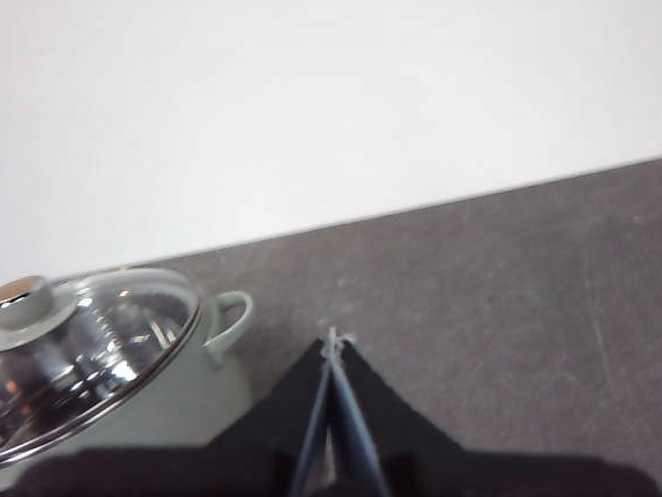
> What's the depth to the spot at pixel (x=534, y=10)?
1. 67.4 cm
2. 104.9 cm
1. 67.4 cm
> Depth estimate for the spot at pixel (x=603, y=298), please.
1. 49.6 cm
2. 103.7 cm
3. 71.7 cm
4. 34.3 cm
1. 49.6 cm
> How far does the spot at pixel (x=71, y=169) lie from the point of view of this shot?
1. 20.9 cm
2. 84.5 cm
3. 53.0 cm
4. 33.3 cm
2. 84.5 cm
